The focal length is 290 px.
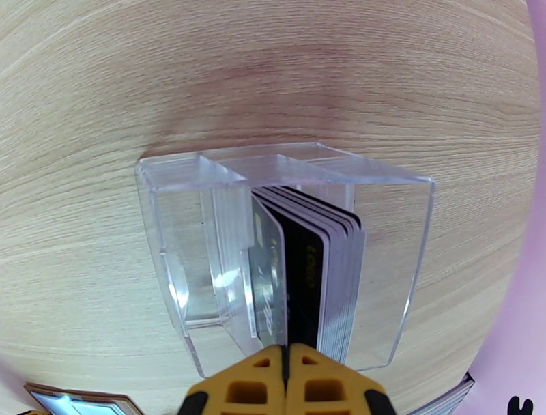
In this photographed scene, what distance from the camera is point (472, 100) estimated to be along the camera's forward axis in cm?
15.6

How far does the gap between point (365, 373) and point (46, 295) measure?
0.28m

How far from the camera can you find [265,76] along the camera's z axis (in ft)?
0.41

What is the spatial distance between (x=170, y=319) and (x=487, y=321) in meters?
0.36

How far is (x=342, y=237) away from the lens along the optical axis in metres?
0.08

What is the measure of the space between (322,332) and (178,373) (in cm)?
15.6

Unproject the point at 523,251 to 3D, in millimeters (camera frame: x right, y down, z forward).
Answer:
(292, 45, 245)

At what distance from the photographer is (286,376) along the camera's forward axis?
0.07 m

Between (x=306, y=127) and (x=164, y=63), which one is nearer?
(x=164, y=63)

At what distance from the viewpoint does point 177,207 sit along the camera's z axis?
13.9 centimetres

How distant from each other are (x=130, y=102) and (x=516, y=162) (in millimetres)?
299

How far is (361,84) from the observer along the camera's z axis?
13.7 centimetres

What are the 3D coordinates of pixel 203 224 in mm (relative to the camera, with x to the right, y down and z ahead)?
(-41, 5, 146)

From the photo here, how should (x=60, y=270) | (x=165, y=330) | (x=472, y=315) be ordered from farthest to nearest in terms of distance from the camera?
1. (x=472, y=315)
2. (x=165, y=330)
3. (x=60, y=270)

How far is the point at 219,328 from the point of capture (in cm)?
17.4

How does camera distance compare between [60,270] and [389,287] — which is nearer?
[60,270]

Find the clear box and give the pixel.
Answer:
[177,239]

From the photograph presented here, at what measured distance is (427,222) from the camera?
17.8cm
